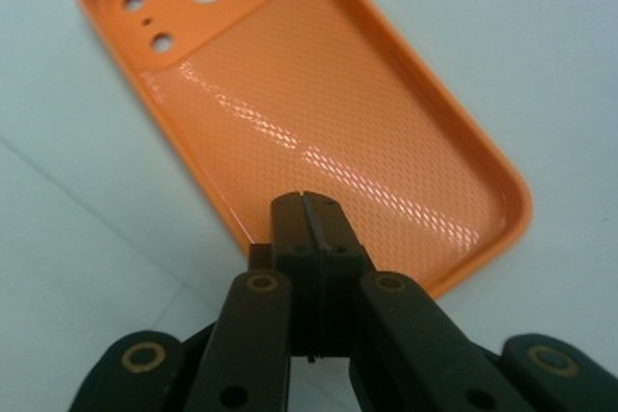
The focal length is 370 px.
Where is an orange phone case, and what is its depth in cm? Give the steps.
Pixel: (296, 100)
Edge pixels: (208, 195), (399, 35)
Size in pixels = sqrt((399 - 208)^2 + (195 - 35)^2) = 249 px
Actual size ≈ 8.1 cm
Depth = focal length * actual size / size in pixels = 370 * 8.1 / 249 = 12.0 cm
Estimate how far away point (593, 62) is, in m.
0.12
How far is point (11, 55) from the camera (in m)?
0.14
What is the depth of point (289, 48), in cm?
12.6
